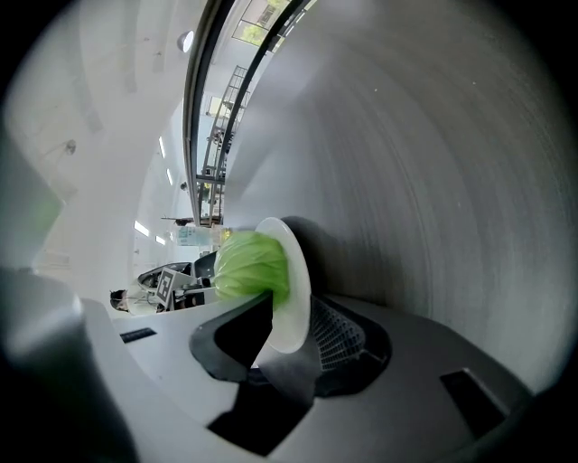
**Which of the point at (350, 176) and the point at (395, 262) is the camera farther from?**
the point at (350, 176)

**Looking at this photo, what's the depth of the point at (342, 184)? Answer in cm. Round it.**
8 centimetres

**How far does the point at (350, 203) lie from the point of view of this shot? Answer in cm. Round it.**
7 centimetres

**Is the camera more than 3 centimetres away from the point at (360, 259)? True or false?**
true

